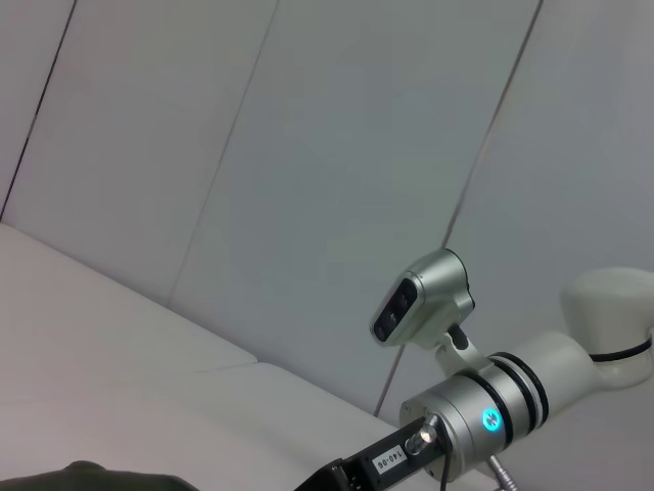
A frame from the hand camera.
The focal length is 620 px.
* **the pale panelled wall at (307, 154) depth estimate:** 93.1 cm
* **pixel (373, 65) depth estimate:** 90.2 cm
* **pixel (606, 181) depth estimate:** 78.5 cm
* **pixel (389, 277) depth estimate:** 87.3 cm
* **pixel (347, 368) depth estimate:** 88.7 cm
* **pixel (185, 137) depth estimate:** 100.8 cm
